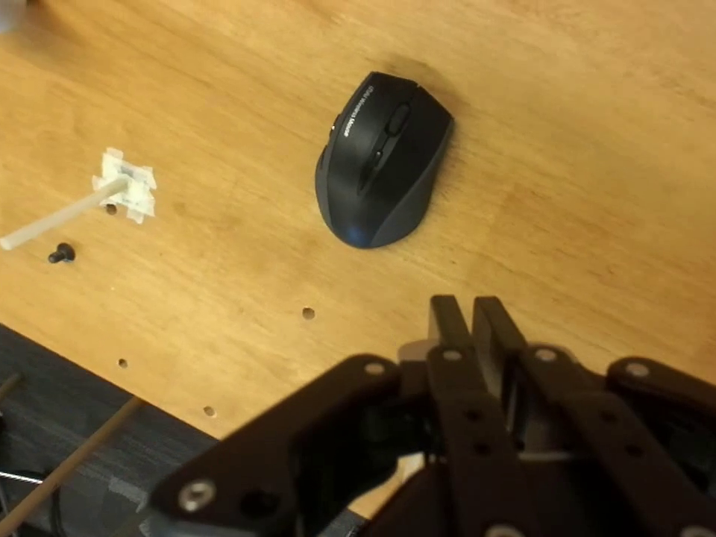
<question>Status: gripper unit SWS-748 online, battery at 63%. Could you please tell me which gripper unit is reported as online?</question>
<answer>SWS-748</answer>
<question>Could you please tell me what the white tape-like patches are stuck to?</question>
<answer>The wooden table</answer>
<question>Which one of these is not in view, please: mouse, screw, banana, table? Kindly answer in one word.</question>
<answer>Banana</answer>
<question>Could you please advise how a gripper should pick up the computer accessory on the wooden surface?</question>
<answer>Grip its sides gently</answer>
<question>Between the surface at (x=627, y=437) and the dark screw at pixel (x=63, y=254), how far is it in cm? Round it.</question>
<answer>Roughly 42 centimeters in a straight line.</answer>
